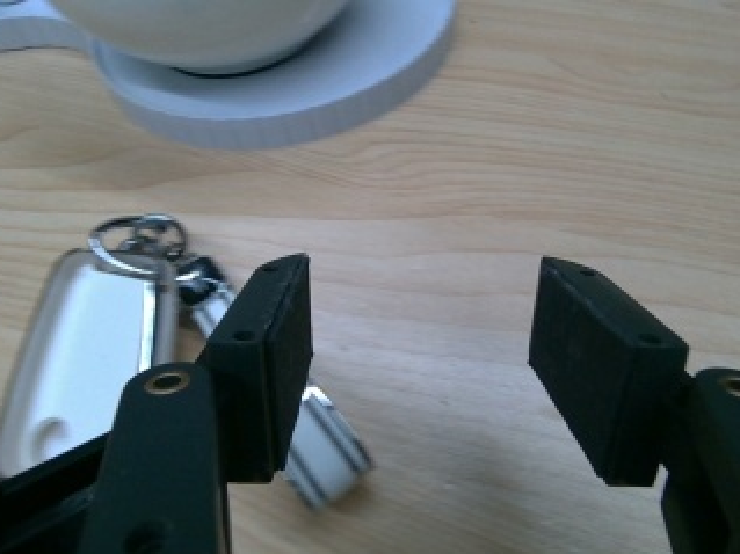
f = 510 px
Depth of the surface at <209, 478> from the viewer? Write numbers in words. fifty-two millimetres
Where along the depth axis is the surface at <606, 79>, counting from the camera? Write numbers in words. two hundred seven millimetres
Of the surface at <564, 494> and the surface at <207, 188>, which lies nearer to the camera? the surface at <564, 494>
Figure out whether the surface at <379, 216> or the surface at <615, 42> is nearer the camera. the surface at <379, 216>
